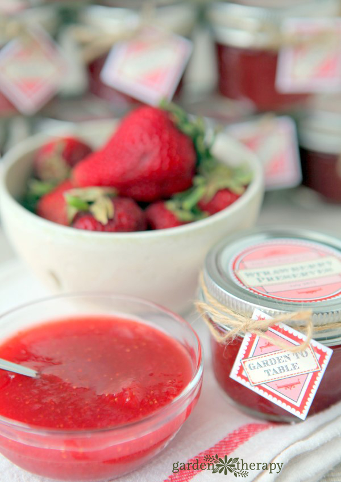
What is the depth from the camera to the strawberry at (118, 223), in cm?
52.1
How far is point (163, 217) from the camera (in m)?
0.536
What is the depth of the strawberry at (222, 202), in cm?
54.7
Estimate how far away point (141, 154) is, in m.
0.540
